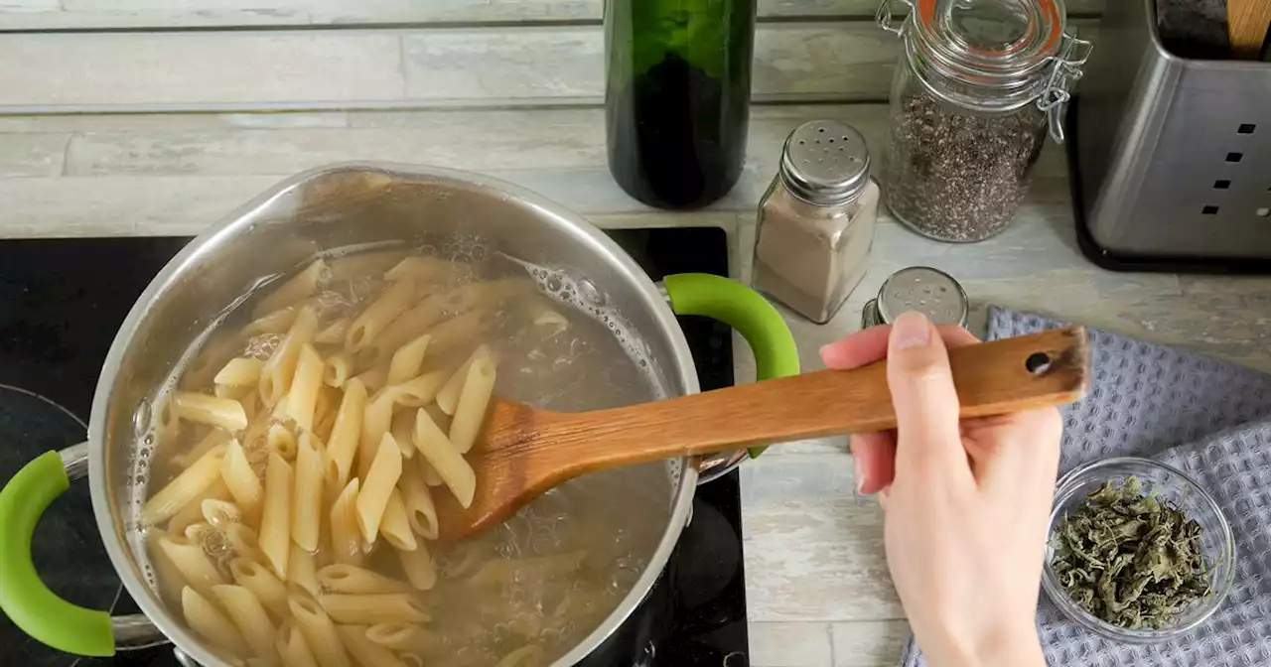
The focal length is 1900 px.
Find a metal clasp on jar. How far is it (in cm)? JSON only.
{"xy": [1062, 81], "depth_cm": 81.7}
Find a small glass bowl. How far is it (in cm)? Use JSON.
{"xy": [1161, 488], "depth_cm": 79.3}
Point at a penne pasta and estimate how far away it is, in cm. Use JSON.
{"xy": [277, 515], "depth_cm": 74.5}
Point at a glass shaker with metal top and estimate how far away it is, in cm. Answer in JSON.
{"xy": [817, 220], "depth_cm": 81.9}
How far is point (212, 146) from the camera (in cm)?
92.4
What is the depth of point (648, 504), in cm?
78.1
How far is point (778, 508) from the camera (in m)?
0.817
